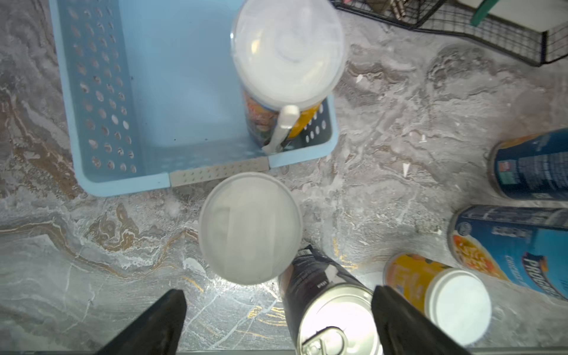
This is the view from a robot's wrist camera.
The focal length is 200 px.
1. Pick the farther one: the point at (215, 115) or the point at (293, 246).
The point at (215, 115)
2. Which has the larger distance to the camera, the point at (58, 28) or the point at (463, 280)?
The point at (463, 280)
3. please estimate depth for the point at (367, 172)
26.2 cm
